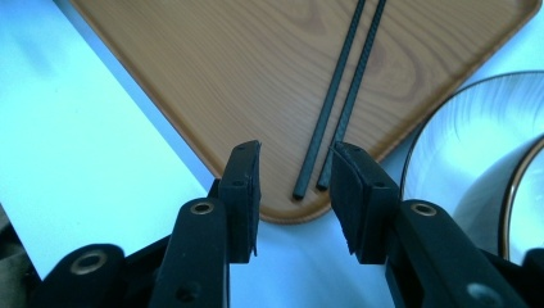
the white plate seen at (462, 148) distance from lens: 15.5 centimetres
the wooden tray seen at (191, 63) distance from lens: 18.2 centimetres
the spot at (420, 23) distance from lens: 19.7 centimetres
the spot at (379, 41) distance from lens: 19.1 centimetres
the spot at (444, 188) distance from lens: 14.8 centimetres
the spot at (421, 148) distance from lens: 13.8 centimetres
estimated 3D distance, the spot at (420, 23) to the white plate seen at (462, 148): 9.9 centimetres
